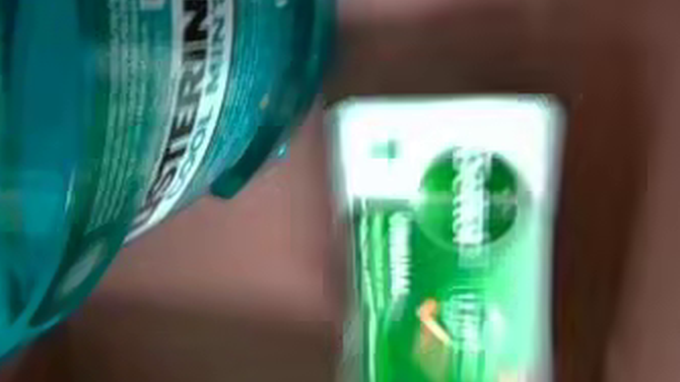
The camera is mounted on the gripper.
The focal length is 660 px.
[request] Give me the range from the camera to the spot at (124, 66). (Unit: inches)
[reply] 3.8in
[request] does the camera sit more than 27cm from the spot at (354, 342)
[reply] no
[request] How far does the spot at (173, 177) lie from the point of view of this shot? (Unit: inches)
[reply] 4.8in
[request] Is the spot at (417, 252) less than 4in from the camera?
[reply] no
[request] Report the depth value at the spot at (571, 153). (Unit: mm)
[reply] 190mm
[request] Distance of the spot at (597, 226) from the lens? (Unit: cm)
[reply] 19.4cm
